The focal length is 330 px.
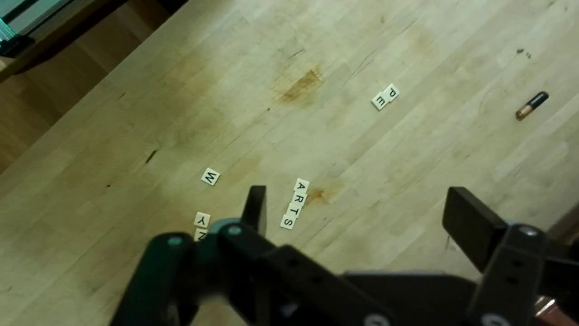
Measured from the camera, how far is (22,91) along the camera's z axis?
1.188 m

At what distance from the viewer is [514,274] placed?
0.283ft

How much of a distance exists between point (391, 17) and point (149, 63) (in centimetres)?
32.1

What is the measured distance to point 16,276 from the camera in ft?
1.431

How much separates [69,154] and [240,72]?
0.784 ft

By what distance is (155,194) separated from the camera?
443 millimetres

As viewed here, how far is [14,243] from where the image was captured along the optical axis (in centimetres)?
42.7

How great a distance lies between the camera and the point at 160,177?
0.440 m

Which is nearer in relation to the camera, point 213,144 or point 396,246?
point 213,144

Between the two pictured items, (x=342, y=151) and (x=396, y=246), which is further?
(x=396, y=246)

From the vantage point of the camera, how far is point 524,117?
0.503 m

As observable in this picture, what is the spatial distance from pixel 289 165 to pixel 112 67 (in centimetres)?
106.4

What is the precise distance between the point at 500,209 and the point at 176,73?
52.4 centimetres

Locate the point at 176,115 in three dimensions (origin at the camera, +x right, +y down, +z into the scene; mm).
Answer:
(-149, -64, 428)

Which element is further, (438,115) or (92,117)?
(438,115)

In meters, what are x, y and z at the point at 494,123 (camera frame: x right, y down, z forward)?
(0.303, -0.062, 0.498)

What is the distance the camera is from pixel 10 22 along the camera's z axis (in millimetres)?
407
